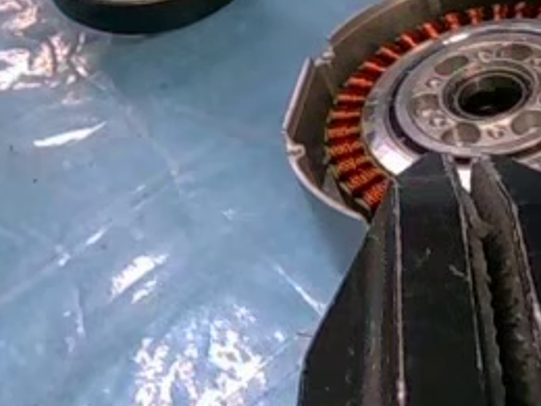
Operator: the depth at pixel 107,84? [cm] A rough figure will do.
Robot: 29cm
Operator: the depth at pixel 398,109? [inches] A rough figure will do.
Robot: 7in
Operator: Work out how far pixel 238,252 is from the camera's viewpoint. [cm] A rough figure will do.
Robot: 21cm
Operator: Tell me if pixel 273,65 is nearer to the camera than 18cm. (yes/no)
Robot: no
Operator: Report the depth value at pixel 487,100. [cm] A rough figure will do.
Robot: 19cm
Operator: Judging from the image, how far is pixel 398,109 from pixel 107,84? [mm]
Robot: 136mm
